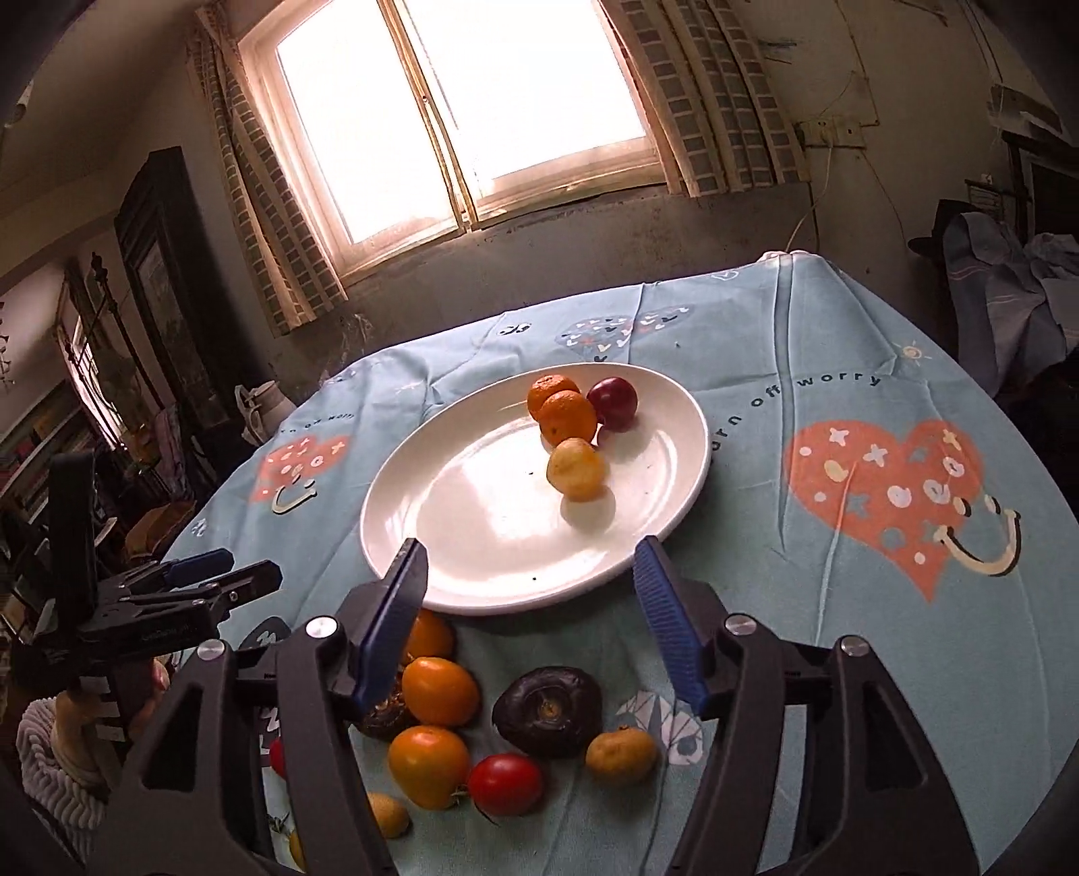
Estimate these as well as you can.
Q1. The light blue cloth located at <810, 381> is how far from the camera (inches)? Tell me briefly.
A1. That's 10.6 inches.

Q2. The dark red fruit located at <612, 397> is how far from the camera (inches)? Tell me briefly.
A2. That's 12.1 inches.

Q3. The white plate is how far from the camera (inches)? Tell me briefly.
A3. That's 12.9 inches.

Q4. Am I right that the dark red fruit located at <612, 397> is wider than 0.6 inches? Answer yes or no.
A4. yes

